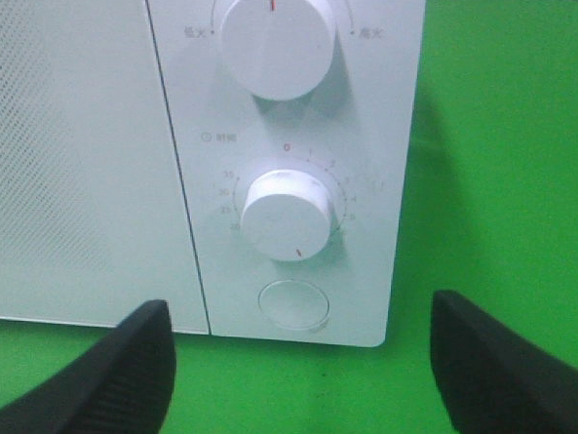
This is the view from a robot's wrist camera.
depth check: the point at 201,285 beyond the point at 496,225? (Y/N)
N.
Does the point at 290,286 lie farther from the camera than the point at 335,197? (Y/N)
Y.
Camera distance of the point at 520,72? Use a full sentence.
Looking through the camera, the point at 520,72 is about 24.4 in away.
